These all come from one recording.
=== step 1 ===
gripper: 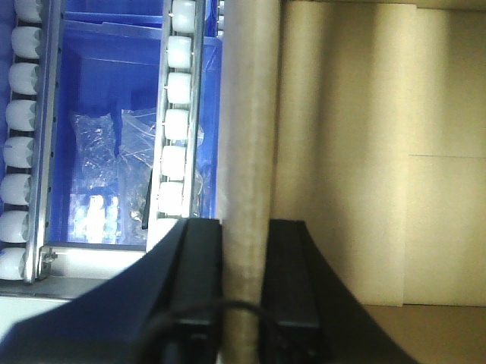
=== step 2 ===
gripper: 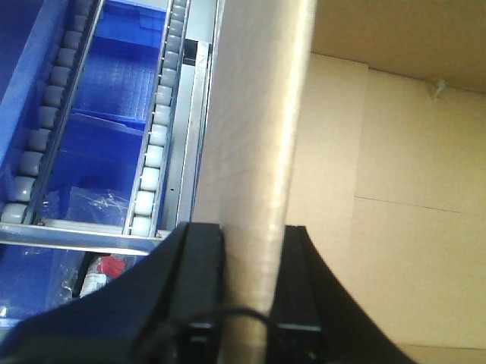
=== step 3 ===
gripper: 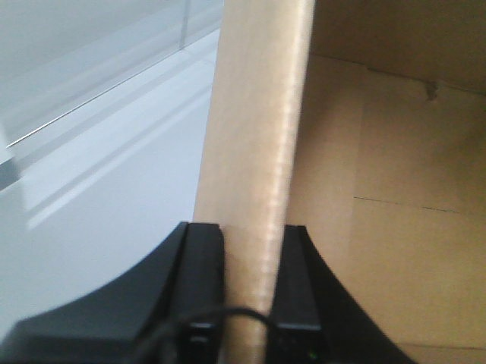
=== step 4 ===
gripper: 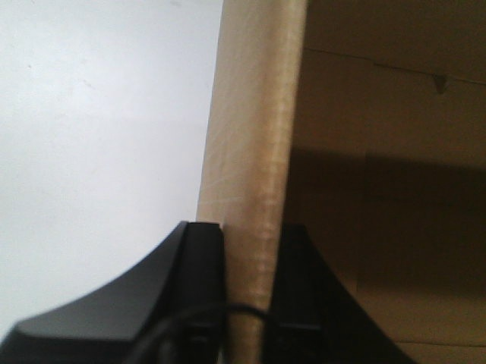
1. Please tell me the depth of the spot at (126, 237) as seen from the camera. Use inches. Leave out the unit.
15.5
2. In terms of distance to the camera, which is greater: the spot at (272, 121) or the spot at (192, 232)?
spot at (192, 232)
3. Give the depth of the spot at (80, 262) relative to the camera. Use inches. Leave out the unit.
15.0
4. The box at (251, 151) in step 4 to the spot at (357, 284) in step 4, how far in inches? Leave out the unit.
11.5
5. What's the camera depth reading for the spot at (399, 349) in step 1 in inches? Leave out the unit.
2.6
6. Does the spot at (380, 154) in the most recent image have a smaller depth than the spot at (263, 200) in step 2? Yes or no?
no
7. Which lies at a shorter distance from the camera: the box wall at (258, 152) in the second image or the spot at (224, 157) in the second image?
box wall at (258, 152) in the second image
